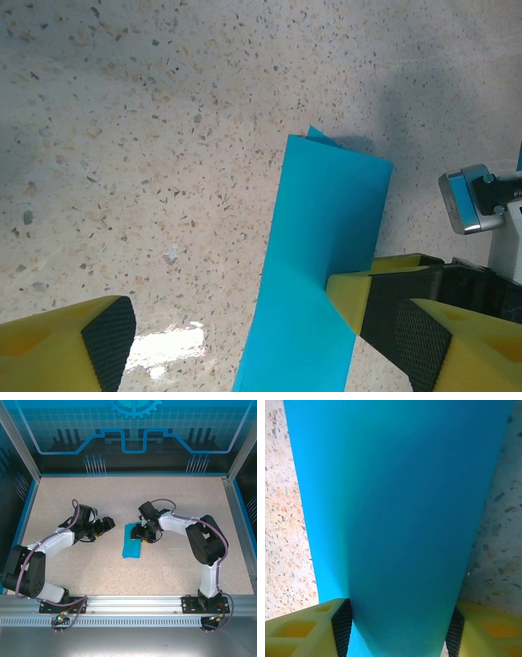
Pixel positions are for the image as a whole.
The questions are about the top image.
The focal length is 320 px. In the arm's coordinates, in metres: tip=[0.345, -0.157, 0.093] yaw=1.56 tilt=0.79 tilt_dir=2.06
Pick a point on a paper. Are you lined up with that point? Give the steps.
Paper: pixel (326, 228)
Going straight down, the gripper lands at: (154, 250)
Gap right in the image: about 0.114 m
Gap up in the image: about -0.005 m (measured in the arm's xy plane; from this camera angle, the point appears above the landing spot)
Image right, in the arm's axes = (cos(yaw), sin(yaw)) = (cos(1.56), sin(1.56)) = (0.011, 1.000)
Image up, in the arm's axes = (-sin(yaw), cos(yaw)) = (-1.000, 0.011)
Move = gap right * image right + gap up * image up = 0.114 * (0.011, 1.000) + (-0.005) * (-1.000, 0.011) = (0.006, 0.114) m
Goal = tip + move = (0.345, -0.157) + (0.006, 0.114) = (0.351, -0.043) m
Distance to move = sqrt(0.006^2 + 0.114^2) = 0.114 m
Lined up (within 0.02 m)? 0.114 >= 0.02, so no
